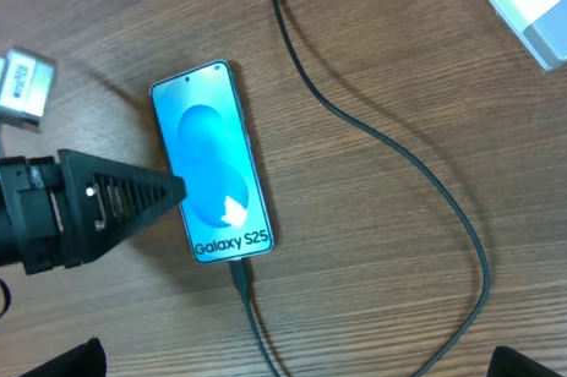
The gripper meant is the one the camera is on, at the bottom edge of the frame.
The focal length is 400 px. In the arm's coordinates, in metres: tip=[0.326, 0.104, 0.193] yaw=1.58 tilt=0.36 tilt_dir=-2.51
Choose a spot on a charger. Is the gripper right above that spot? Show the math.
Charger: pixel (562, 28)
Going straight down, the gripper lands at: (357, 230)
Offset right in the image ≈ 0.114 m
Offset up in the image ≈ 0.126 m
Image right, in the arm's axes = (cos(yaw), sin(yaw)) = (cos(1.58), sin(1.58)) = (-0.009, 1.000)
Image up, in the arm's axes = (-sin(yaw), cos(yaw)) = (-1.000, -0.009)
Move = offset right × image right + offset up × image up = 0.114 × (-0.009, 1.000) + 0.126 × (-1.000, -0.009) = (-0.127, 0.113) m
Goal = tip + move = (0.326, 0.104) + (-0.127, 0.113) = (0.199, 0.217) m
Distance to move = √((-0.127)² + 0.113²) = 0.170 m
Lined up (within 0.02 m)? 0.170 ≥ 0.02, so no
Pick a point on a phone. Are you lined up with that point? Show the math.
Phone: pixel (197, 109)
Going straight down, the gripper lands at: (357, 230)
Offset right in the image ≈ -0.121 m
Offset up in the image ≈ 0.088 m
Image right, in the arm's axes = (cos(yaw), sin(yaw)) = (cos(1.58), sin(1.58)) = (-0.009, 1.000)
Image up, in the arm's axes = (-sin(yaw), cos(yaw)) = (-1.000, -0.009)
Move = offset right × image right + offset up × image up = -0.121 × (-0.009, 1.000) + 0.088 × (-1.000, -0.009) = (-0.087, -0.122) m
Goal = tip + move = (0.326, 0.104) + (-0.087, -0.122) = (0.239, -0.018) m
Distance to move = √((-0.087)² + (-0.122)²) = 0.150 m
Lined up (within 0.02 m)? 0.150 ≥ 0.02, so no
